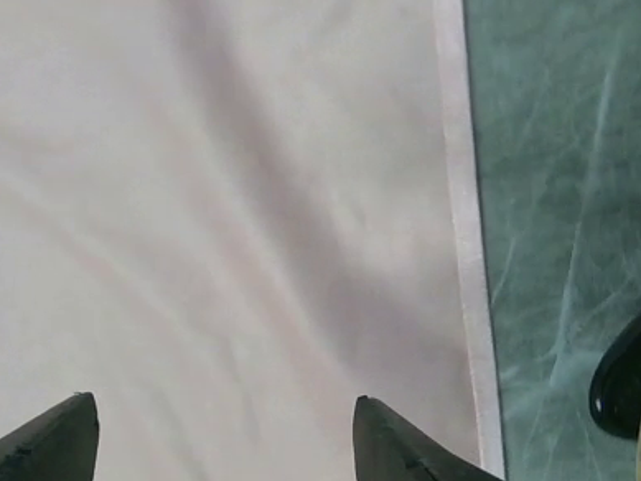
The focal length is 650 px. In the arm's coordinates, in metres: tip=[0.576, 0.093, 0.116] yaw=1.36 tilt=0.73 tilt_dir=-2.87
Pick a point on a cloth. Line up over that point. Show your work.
Cloth: at (160, 178)
Spot straight below the gripper: (333, 325)
Error right in the picture ≈ -0.067 m
Error up in the picture ≈ 0.051 m
Picture right, in the arm's axes = (cos(yaw), sin(yaw)) = (cos(1.36), sin(1.36)) = (0.209, 0.978)
Picture up, in the arm's axes = (-sin(yaw), cos(yaw)) = (-0.978, 0.209)
Move = error right × picture right + error up × picture up = -0.067 × (0.209, 0.978) + 0.051 × (-0.978, 0.209) = (-0.064, -0.055) m
Goal = tip + move = (0.576, 0.093) + (-0.064, -0.055) = (0.512, 0.038) m
Distance to move = √((-0.064)² + (-0.055)²) = 0.084 m
Lined up before the move (within 0.02 m)? 0.084 ≥ 0.02, so no
